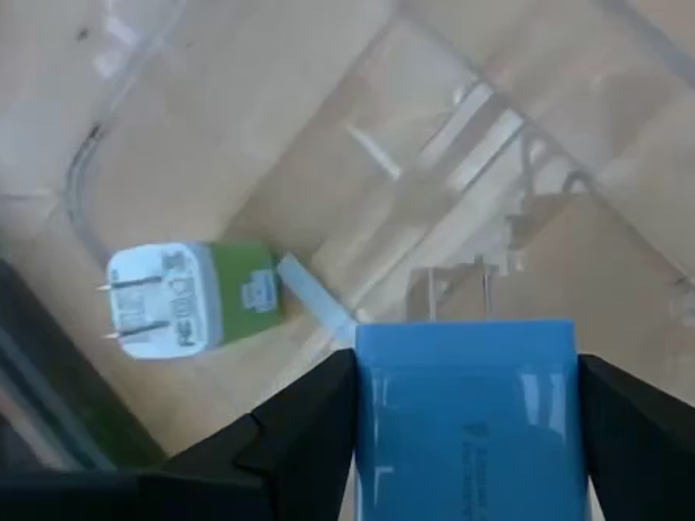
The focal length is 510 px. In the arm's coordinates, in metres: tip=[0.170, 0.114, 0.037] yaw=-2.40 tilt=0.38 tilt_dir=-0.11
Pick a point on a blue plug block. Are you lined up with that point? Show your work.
Blue plug block: at (468, 431)
Going straight down, the gripper lands at: (463, 375)
Error right in the picture: about 0.003 m
Error up in the picture: about -0.007 m
Picture right, in the arm's axes = (cos(yaw), sin(yaw)) = (cos(-2.40), sin(-2.40)) = (-0.737, -0.675)
Picture up, in the arm's axes = (-sin(yaw), cos(yaw)) = (0.675, -0.737)
Move = error right * picture right + error up * picture up = 0.003 * (-0.737, -0.675) + (-0.007) * (0.675, -0.737) = (-0.007, 0.003) m
Target = tip + move = (0.170, 0.114) + (-0.007, 0.003) = (0.163, 0.117) m
Length of the move = sqrt((-0.007)^2 + 0.003^2) = 0.008 m
Lined up (within 0.02 m)? 0.008 < 0.02, so yes
